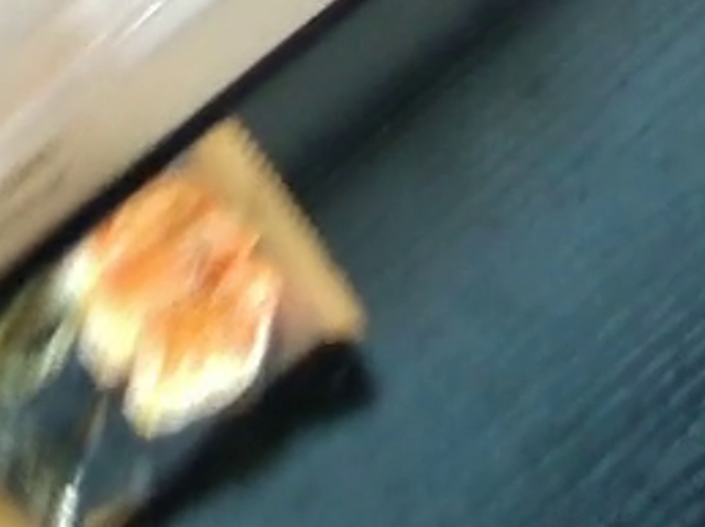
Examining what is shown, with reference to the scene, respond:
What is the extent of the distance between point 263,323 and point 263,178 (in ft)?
0.128

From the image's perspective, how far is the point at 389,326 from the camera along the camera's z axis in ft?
1.090

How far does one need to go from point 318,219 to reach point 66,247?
5.1cm

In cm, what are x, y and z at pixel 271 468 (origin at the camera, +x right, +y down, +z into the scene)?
(-1.6, 4.0, 32.1)

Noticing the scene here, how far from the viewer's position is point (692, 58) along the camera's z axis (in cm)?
35.4

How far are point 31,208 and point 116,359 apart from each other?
36 millimetres

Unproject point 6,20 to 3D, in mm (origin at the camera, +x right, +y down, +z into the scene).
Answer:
(-56, -39, 282)

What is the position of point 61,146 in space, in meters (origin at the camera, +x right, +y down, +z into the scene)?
(-0.054, -0.022, 0.320)

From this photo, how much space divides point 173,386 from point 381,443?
4.2 centimetres

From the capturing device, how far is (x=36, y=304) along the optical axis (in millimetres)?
324

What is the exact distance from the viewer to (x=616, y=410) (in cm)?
32.3

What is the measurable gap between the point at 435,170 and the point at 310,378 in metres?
0.053

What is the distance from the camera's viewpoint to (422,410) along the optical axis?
1.062 feet

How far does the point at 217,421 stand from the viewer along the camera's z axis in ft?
1.008

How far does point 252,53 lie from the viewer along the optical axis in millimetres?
348

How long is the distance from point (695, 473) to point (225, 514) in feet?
0.300

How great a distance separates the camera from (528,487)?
1.040 feet

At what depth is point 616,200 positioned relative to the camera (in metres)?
0.341
